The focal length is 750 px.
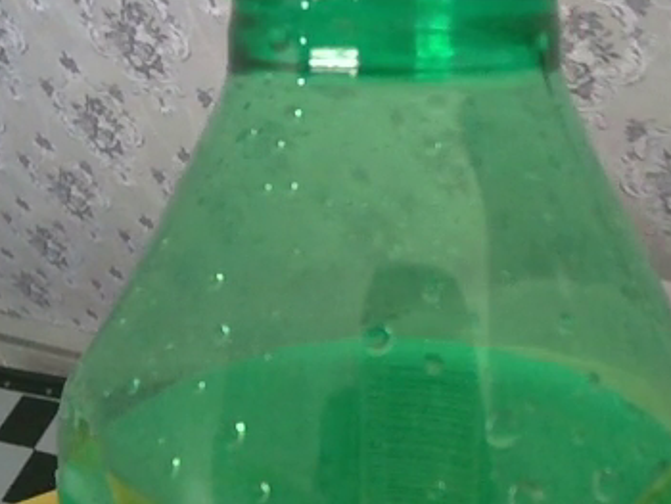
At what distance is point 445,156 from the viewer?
0.213 ft

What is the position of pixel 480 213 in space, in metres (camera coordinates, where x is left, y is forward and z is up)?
(-0.013, 0.064, 0.003)

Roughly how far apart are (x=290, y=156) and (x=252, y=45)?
1.3cm

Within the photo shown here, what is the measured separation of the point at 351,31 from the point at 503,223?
22mm

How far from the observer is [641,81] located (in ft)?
1.032

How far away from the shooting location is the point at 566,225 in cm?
6.7

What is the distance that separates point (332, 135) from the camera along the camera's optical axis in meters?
0.066

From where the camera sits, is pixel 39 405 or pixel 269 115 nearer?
pixel 269 115

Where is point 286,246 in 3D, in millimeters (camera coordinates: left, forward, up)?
(4, 63, 1)

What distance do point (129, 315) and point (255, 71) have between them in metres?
0.025

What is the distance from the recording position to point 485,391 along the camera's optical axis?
0.060 m

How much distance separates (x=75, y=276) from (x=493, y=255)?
617 mm

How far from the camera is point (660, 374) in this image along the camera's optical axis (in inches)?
2.56

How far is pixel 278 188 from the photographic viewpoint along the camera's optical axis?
65 millimetres

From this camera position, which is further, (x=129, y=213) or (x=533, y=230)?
(x=129, y=213)

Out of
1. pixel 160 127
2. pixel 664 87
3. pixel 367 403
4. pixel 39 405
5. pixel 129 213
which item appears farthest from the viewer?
pixel 39 405

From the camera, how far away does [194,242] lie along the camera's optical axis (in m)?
0.068

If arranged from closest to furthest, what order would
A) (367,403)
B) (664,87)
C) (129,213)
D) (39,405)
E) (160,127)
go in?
1. (367,403)
2. (664,87)
3. (160,127)
4. (129,213)
5. (39,405)

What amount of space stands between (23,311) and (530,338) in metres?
0.734

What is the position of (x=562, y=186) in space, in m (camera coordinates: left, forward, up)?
(-0.021, 0.068, 0.006)

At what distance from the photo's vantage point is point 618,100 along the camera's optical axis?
325 mm

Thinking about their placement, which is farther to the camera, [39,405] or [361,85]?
[39,405]
